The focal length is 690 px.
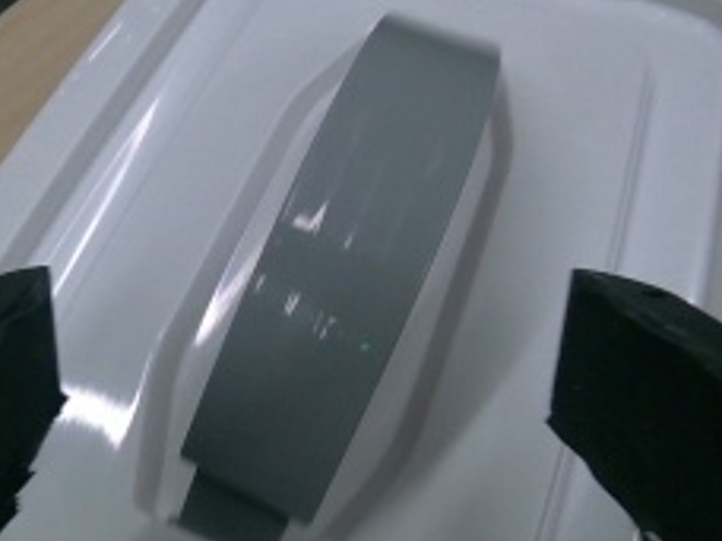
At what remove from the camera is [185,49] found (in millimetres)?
282

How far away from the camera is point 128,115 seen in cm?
26.3

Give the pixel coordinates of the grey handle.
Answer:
(353, 276)

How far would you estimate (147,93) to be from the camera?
0.269 metres

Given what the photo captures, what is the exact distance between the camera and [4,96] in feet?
1.124

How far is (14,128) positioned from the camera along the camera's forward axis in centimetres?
33.2

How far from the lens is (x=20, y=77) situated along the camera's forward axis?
350 millimetres
